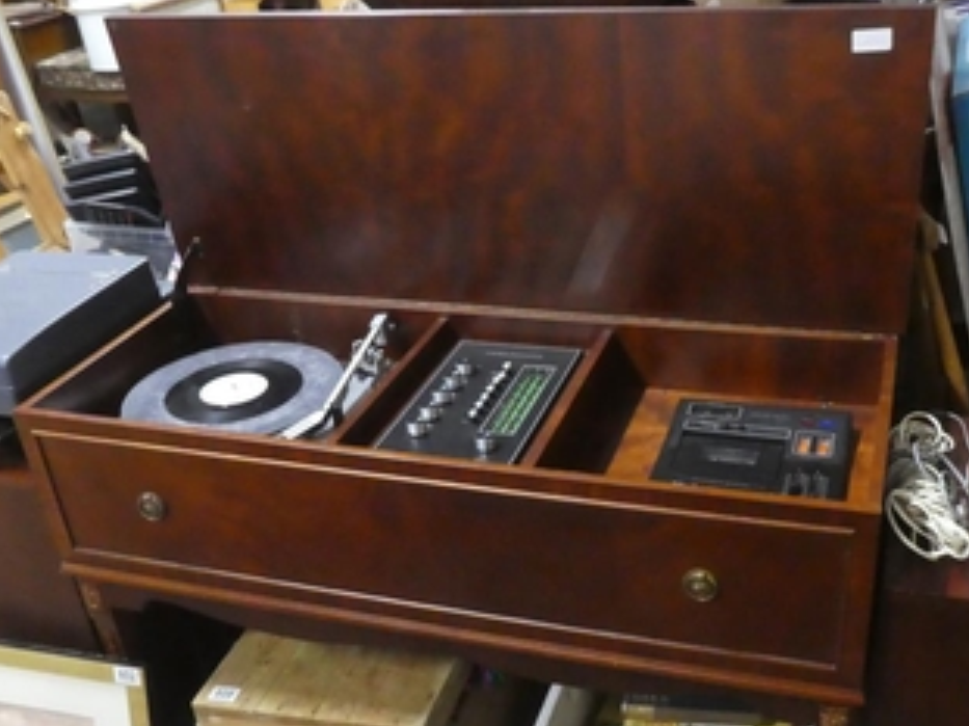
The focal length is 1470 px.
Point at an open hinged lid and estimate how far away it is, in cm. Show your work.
Location: (549, 160)
Edges: (138, 129), (917, 172)
Apparent size = √((917 - 138)² + (172 - 129)²) = 780 px
Actual size ≈ 112.0 cm
Distance = focal length × actual size / apparent size = 1470 × 112.0 / 780 = 211.1 cm
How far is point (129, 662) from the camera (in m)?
2.387
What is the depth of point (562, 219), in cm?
215.7
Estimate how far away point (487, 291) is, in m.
2.275
